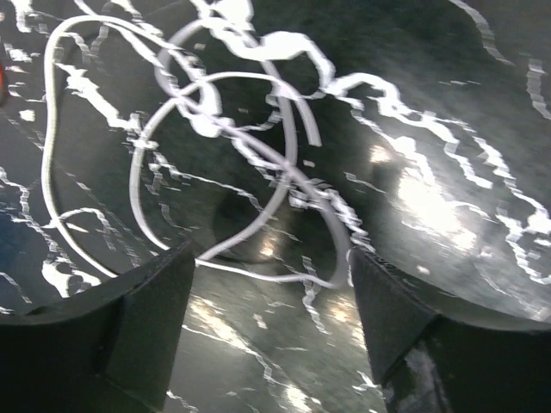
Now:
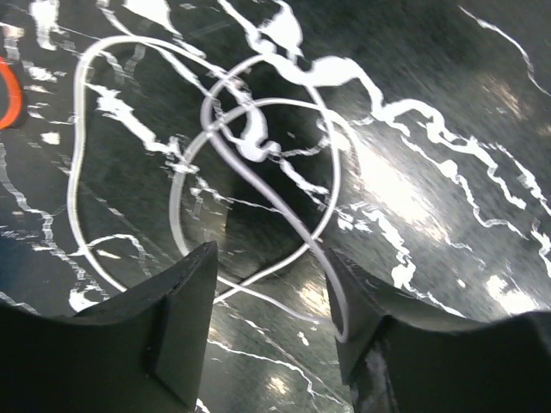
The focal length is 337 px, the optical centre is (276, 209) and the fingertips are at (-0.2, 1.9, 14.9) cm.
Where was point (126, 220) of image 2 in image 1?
[92, 194]
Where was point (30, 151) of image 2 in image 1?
[10, 128]
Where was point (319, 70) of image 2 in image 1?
[269, 45]
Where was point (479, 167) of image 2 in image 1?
[435, 143]
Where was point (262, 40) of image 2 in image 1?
[213, 17]
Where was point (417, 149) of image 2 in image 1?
[368, 124]
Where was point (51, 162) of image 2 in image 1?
[27, 138]
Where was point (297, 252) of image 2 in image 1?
[250, 230]
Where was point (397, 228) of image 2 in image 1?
[353, 207]
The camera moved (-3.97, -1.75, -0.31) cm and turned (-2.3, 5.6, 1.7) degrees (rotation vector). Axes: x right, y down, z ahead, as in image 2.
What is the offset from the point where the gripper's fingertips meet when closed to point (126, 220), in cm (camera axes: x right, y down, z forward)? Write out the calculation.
In image 1: (92, 194)
Lens distortion: small
With the camera's turn undone = (92, 194) rotated by (2.3, -5.6, -1.7) degrees = (46, 185)
Shift in x = 46 - 126 = -80 px
Pixels from centre = 46 - 276 = -230 px
Depth = (focal length × move right - pixels from centre × move ahead) / shift = (337 × (-3.97) - (-230) × (-0.31)) / (-80) = (-1337.89 - 71.3) / (-80) = -1409.19 / (-80) = 17.6 cm
Right of the camera = (x - centre x) × depth / focal length = (126 - 276) × 17.6 / 337 = -7.8 cm
Down from the camera = (y - centre y) × depth / focal length = (220 - 209) × 17.6 / 337 = 0.6 cm
Offset = (right, down, depth) - fingertips = (-7.8, 0.6, 17.6) - (-0.2, 1.9, 14.9) = (-7.6, -1.3, 2.7) cm
If I closed now, would that point be between the fingertips? no
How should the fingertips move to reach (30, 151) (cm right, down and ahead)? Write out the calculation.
In image 1: (10, 128)
Lens distortion: small
With the camera's turn undone = (10, 128) rotated by (2.3, -5.6, -1.7) degrees = (-54, 115)
Shift in x = -54 - 30 = -84 px
Pixels from centre = -54 - 276 = -330 px
Depth = (focal length × move right - pixels from centre × move ahead) / shift = (337 × (-3.97) - (-330) × (-0.31)) / (-84) = (-1337.89 - 102.3) / (-84) = -1440.19 / (-84) = 17.1 cm
Right of the camera ≈ -12.7 cm
Down from the camera ≈ -3.0 cm
Offset = (right, down, depth) - fingertips = (-12.7, -3.0, 17.1) - (-0.2, 1.9, 14.9) = (-12.5, -4.9, 2.2) cm
If I closed now, would that point be between the fingertips? no
